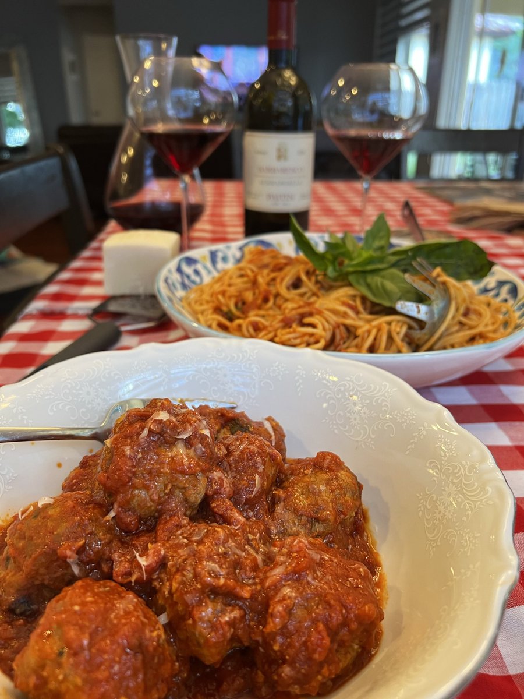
Query: How far from the fresh basil sprig at (389, 261) is the meatball at (314, 619)?
A) 288 mm B) 1183 mm C) 584 mm
Result: A
Query: real length of the spaghetti?
A) 239 mm B) 495 mm
Result: A
Query: gripper aperture needed for the meatball at (314, 619)?
A) 83 mm B) 49 mm
Result: B
Query: From the camera, how far is the fresh basil sprig?
A) 359 mm B) 528 mm
Result: B
Query: Farther one, the meatball at (314, 619) or the spaghetti?
A) the meatball B) the spaghetti
Result: B
